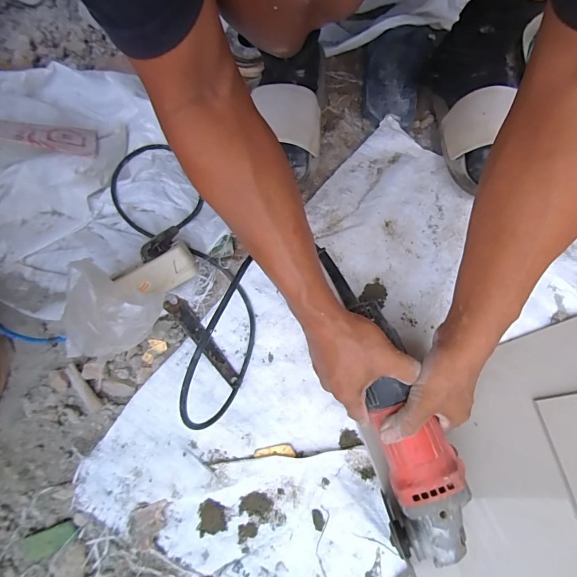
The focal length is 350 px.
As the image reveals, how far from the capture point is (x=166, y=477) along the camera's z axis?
0.418m

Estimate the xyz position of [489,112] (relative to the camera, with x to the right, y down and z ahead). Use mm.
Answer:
(246, -215, 425)

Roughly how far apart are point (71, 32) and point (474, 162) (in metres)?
0.676

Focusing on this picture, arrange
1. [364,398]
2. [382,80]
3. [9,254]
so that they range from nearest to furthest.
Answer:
[364,398] < [9,254] < [382,80]

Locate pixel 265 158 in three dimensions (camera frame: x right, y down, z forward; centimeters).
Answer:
(-1.8, -10.2, 27.5)

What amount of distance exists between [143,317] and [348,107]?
41.9 centimetres

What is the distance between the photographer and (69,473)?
1.405ft

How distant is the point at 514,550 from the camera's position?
0.351 meters

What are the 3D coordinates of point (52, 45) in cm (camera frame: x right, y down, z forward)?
(-39.3, -40.4, 57.8)

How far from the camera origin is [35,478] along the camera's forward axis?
0.433 m

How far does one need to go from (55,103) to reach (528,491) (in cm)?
77.0

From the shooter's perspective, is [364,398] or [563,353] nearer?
[364,398]

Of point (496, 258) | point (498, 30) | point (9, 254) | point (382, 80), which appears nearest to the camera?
point (496, 258)

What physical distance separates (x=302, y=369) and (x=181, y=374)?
0.489ft

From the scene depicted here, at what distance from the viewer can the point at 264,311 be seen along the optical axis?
1.449 ft

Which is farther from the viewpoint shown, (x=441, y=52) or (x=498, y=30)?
(x=441, y=52)

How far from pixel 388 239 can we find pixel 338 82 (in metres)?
0.289

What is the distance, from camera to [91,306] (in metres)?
0.315

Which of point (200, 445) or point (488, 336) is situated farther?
point (200, 445)

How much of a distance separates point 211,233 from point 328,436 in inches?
11.47

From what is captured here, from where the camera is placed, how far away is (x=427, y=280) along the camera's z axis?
43.7 centimetres

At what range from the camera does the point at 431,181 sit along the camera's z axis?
0.473 m

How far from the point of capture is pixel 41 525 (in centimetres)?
41.8
